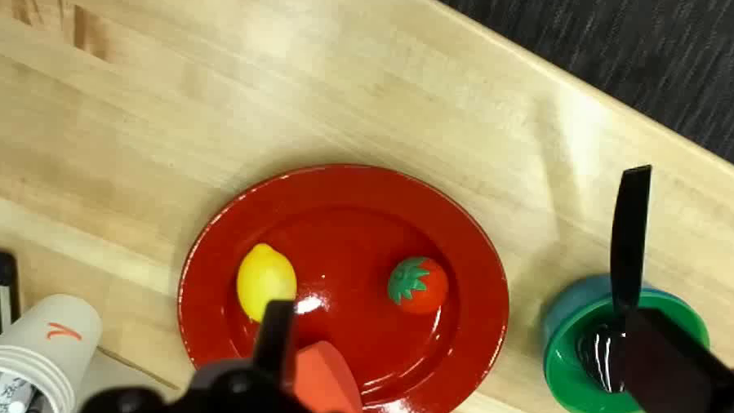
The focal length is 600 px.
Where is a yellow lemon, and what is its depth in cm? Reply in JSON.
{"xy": [265, 281], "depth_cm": 44.0}
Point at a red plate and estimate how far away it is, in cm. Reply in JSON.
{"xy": [349, 217], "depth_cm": 45.0}
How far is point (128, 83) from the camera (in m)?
0.41
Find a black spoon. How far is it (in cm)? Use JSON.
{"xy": [599, 344], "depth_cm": 46.5}
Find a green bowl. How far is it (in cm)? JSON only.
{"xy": [596, 405], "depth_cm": 49.6}
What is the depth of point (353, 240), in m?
0.46
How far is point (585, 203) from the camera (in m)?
0.45
